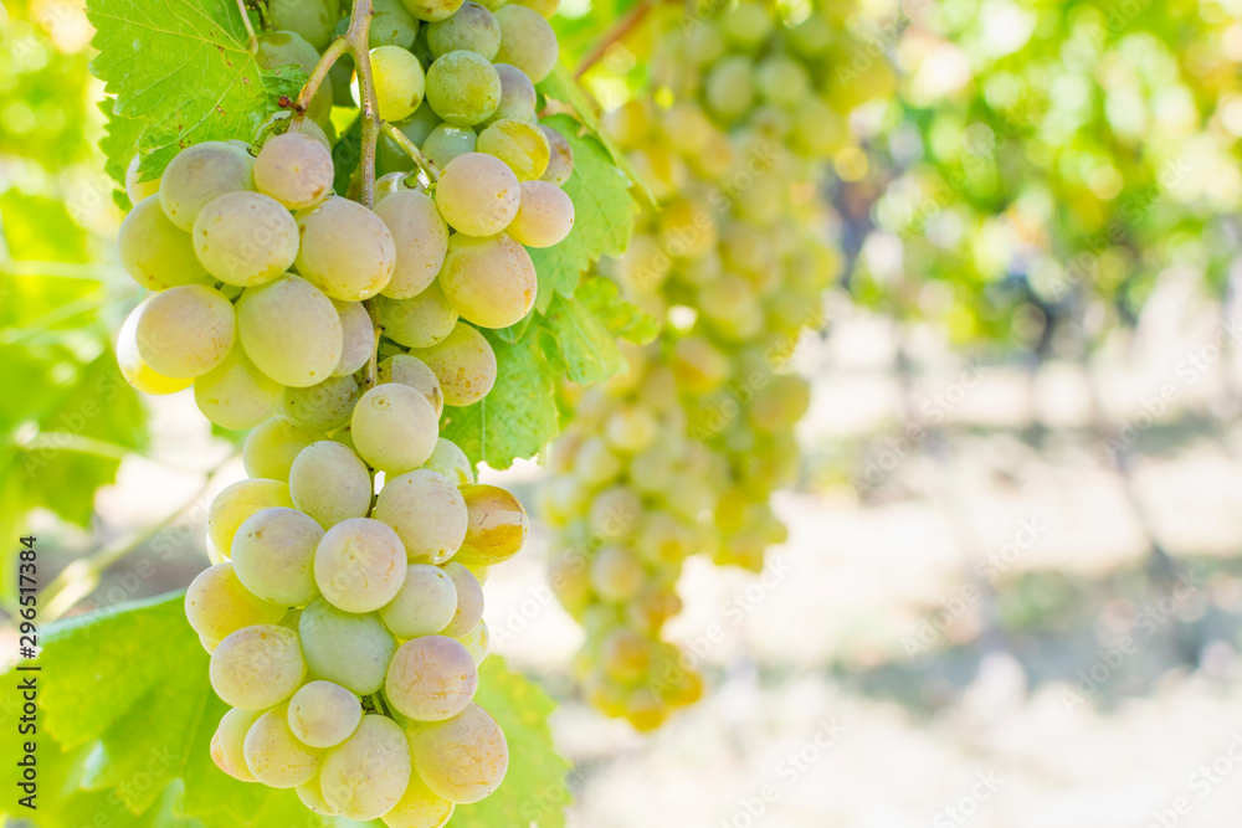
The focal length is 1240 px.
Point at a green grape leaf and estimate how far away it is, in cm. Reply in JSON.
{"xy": [590, 215], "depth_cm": 29.4}
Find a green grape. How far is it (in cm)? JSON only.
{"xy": [290, 332], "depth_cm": 20.5}
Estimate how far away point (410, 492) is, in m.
0.213
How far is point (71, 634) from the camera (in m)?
0.291
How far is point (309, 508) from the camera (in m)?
0.214
